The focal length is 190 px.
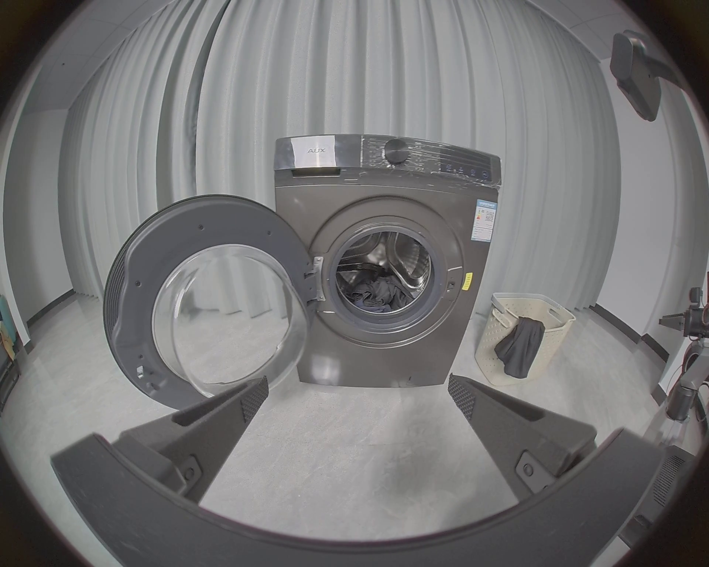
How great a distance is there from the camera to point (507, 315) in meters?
0.612

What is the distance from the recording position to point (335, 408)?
0.623 meters

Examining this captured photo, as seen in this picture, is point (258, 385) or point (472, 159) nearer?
point (258, 385)

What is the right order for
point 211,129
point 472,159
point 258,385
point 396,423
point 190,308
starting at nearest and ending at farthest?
point 258,385
point 472,159
point 396,423
point 211,129
point 190,308

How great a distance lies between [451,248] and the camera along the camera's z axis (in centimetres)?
48.7

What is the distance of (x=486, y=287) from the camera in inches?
43.89

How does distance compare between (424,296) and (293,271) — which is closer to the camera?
(293,271)

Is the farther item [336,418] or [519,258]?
[519,258]

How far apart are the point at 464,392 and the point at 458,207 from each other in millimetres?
481

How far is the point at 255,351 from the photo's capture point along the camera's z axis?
2.782 ft

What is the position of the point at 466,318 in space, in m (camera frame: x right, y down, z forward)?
(0.365, 0.117, 0.565)

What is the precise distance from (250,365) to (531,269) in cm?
175.3

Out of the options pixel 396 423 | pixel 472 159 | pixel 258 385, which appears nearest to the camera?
pixel 258 385

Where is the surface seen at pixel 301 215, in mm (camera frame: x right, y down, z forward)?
(-133, -169, 463)

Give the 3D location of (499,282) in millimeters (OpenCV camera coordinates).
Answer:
(940, 4, 1058)

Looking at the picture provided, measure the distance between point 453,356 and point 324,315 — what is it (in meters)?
0.488

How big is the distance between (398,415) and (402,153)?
805 millimetres

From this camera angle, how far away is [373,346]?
0.614 meters

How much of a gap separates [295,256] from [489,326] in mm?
831

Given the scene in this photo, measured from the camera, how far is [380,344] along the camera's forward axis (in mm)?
614

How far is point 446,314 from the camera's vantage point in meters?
0.564

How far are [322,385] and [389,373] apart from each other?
0.891 ft

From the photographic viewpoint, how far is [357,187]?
0.429m
